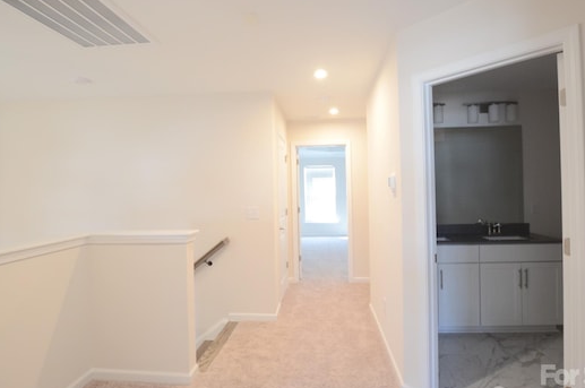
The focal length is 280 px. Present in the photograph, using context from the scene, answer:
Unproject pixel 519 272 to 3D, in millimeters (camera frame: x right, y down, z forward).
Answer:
(2243, 768, 2788)

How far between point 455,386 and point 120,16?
3.44m

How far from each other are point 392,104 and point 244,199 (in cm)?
192

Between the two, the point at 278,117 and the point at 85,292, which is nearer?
the point at 85,292

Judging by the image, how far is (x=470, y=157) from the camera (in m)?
3.37

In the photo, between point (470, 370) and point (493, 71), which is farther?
point (493, 71)

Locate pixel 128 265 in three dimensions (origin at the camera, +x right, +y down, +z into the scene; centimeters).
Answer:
(-128, 56, 224)

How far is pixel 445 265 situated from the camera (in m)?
2.87

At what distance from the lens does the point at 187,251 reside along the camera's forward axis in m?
2.22

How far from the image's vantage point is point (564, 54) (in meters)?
1.33

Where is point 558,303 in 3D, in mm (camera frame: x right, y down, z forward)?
(2571, 1059, 2733)

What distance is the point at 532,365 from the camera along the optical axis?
2315mm

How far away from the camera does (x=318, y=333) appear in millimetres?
2948

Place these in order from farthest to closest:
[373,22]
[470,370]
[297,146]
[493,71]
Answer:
1. [297,146]
2. [493,71]
3. [470,370]
4. [373,22]

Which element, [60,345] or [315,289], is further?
[315,289]

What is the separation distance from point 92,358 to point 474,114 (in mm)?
4311

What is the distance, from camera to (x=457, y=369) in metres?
2.31

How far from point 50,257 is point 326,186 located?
812 cm

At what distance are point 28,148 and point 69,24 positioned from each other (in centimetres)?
243

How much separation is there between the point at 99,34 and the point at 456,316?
394 centimetres

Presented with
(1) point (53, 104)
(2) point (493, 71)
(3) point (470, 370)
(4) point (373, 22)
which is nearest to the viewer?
(4) point (373, 22)

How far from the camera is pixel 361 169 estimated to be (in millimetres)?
4621

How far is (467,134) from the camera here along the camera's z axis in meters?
3.37
